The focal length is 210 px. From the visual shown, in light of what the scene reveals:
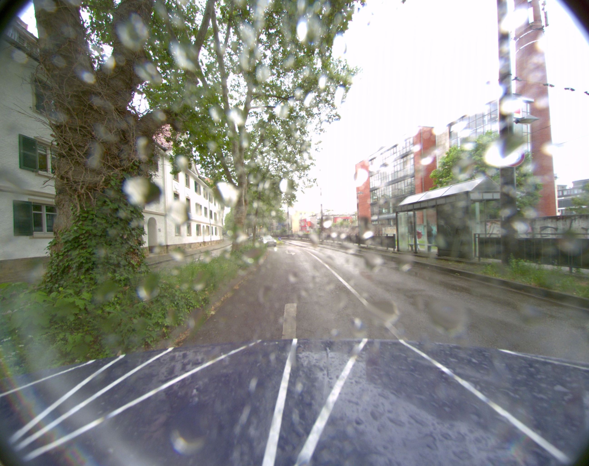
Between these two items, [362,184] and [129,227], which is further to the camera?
[362,184]

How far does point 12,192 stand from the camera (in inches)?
343

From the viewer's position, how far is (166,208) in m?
20.0

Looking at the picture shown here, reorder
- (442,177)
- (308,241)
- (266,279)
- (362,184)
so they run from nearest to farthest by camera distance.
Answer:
(266,279), (442,177), (308,241), (362,184)

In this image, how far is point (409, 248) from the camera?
38.0 feet

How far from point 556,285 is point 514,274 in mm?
988

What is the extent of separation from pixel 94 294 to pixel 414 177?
4328 centimetres

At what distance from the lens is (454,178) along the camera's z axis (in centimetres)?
2496

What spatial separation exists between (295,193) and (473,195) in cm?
1603

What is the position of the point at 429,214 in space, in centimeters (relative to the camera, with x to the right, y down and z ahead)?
(616, -96, 952)

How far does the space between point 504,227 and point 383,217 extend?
28.0 meters

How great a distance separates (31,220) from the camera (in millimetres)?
9358

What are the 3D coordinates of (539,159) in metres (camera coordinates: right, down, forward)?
(33.37, -10.41, 28.32)

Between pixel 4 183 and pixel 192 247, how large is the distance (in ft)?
58.7

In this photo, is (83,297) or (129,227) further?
(129,227)

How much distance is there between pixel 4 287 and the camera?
308 inches

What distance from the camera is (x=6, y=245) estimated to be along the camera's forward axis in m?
8.56

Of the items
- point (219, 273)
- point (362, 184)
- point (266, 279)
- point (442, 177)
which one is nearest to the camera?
point (219, 273)

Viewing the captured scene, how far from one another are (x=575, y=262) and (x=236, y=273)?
9.17 m

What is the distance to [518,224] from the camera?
13616mm

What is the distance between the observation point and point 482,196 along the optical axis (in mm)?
7653

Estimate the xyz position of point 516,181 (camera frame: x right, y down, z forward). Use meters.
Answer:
(23.09, -5.58, 21.59)

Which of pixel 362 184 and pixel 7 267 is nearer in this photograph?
pixel 7 267
